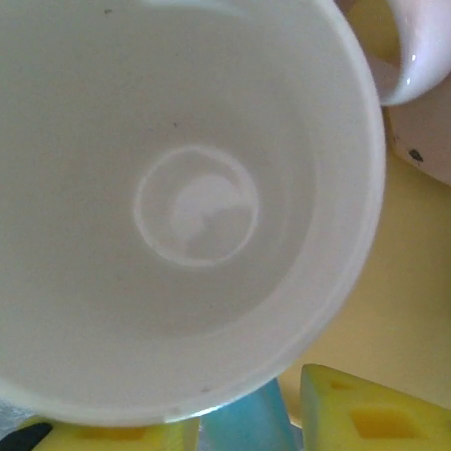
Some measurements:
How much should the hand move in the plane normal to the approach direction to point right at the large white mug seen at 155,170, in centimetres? left: 3.6 centimetres, up: 3.1 centimetres
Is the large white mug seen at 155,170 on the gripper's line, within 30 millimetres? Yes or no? no
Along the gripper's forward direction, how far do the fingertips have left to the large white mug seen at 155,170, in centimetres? 7.4 centimetres
